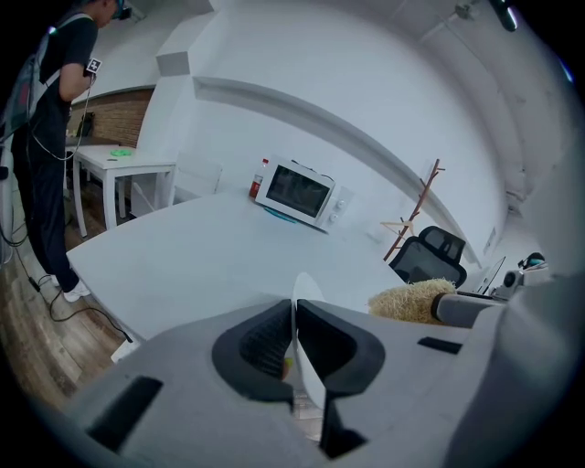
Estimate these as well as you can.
Prompt: closer to camera: the surface at (x=345, y=132) or the surface at (x=209, y=284)?
a. the surface at (x=209, y=284)
b. the surface at (x=345, y=132)
Response: a.

Prompt: Checking: how far is the surface at (x=249, y=169) from the surface at (x=199, y=295)?
a. 216.6 cm
b. 307.3 cm
c. 107.6 cm
d. 152.7 cm
Response: c.

Prompt: The surface at (x=344, y=192) closer than the surface at (x=269, y=126)?
a. No
b. Yes
Response: b.

Prompt: please estimate depth for the surface at (x=249, y=169)
a. 102.5 cm
b. 25.9 cm
c. 203.9 cm
d. 51.5 cm
Response: a.

Prompt: Distance of the surface at (x=199, y=295) from the lens?
a. 9.7 cm
b. 16.1 cm
Response: b.

Prompt: How far is the surface at (x=340, y=183) from me, looking through this camera?
a. 107.0 cm
b. 295.6 cm
c. 177.8 cm
Response: a.

